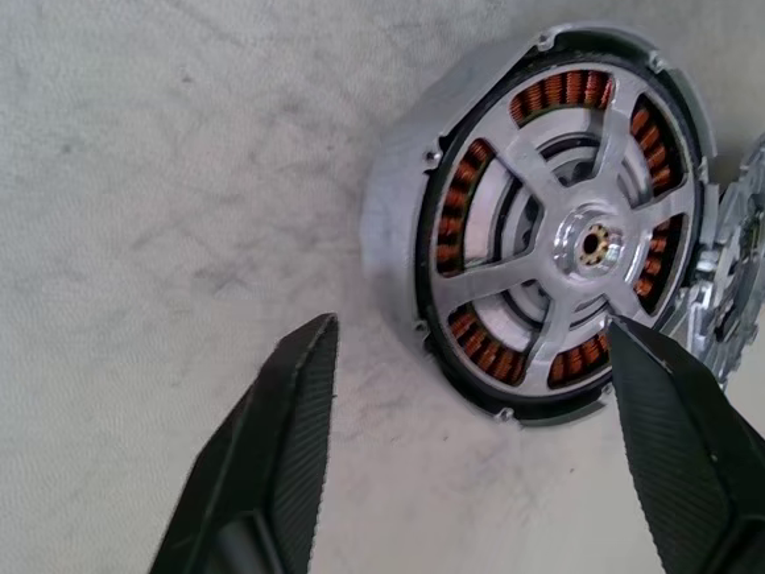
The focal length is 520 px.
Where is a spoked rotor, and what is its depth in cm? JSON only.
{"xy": [581, 243], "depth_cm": 12.0}
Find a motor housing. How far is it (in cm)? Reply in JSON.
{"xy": [395, 219], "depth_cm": 10.8}
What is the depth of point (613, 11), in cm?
14.3
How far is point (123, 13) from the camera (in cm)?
9.2
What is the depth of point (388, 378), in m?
0.132
